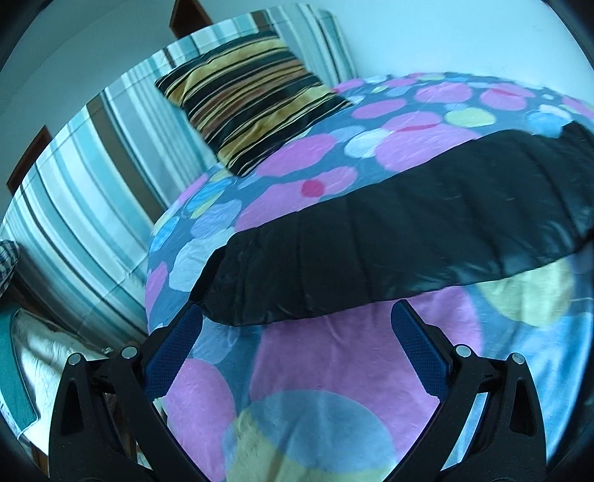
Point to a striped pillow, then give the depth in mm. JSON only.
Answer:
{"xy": [253, 108], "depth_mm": 483}

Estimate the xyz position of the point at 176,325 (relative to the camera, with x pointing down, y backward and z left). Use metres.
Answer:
(0.037, -0.084, 0.052)

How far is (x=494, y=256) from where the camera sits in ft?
0.374

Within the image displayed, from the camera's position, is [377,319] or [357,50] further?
[357,50]

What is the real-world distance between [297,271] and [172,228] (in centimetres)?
37.1

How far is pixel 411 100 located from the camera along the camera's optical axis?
41.6cm

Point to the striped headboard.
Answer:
(93,193)

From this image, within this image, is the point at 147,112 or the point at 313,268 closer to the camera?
the point at 313,268

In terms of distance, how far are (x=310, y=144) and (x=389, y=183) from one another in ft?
0.887

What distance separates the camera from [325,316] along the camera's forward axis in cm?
15.2

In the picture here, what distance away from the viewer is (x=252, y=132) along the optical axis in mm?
489

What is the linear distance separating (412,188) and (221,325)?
0.681ft

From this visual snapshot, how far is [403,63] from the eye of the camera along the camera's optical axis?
0.585 meters

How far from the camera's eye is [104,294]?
1.638 feet

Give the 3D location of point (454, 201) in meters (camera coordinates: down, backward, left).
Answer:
(-0.032, -0.155, -0.128)

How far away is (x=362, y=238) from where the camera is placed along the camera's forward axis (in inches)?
6.73

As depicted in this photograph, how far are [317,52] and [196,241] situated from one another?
802 millimetres

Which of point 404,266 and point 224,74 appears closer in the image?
point 404,266

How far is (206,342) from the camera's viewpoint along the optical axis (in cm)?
17.0
